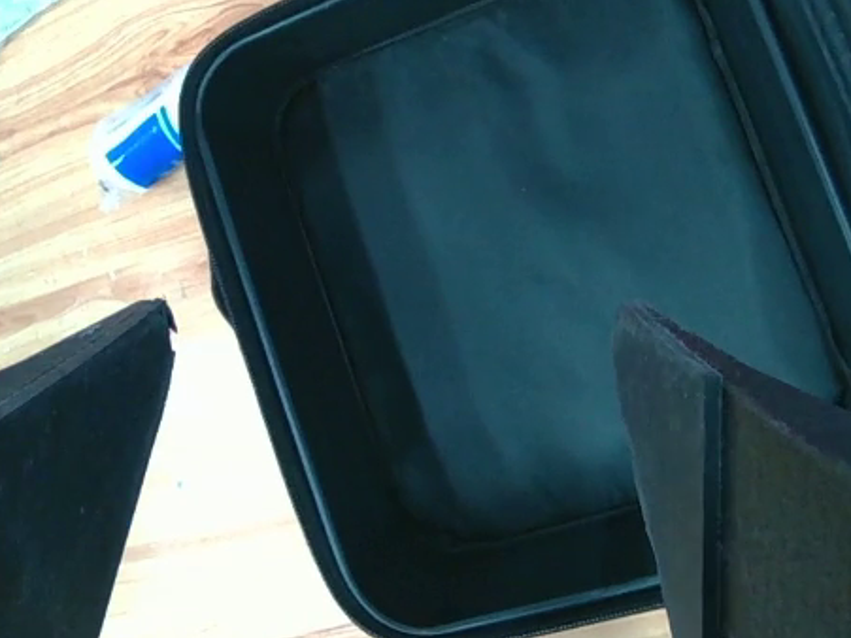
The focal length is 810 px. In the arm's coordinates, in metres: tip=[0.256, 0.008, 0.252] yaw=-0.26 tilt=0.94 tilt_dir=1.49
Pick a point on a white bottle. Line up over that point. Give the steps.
White bottle: pixel (136, 144)
Spot straight below the gripper: (530, 282)
Offset right in the picture ≈ -0.186 m
Offset up in the picture ≈ 0.066 m
Picture right, in the arm's axes = (cos(yaw), sin(yaw)) = (cos(-0.26), sin(-0.26)) = (0.966, -0.257)
Picture up, in the arm's axes = (-sin(yaw), cos(yaw)) = (0.257, 0.966)
Move = offset right · picture right + offset up · picture up = -0.186 · (0.966, -0.257) + 0.066 · (0.257, 0.966) = (-0.163, 0.112) m
New position = tip + move = (0.256, 0.008) + (-0.163, 0.112) = (0.093, 0.120) m
Distance to move = √((-0.163)² + 0.112²) = 0.198 m
Lined up to begin with (within 0.02 m)? 0.198 ≥ 0.02, so no
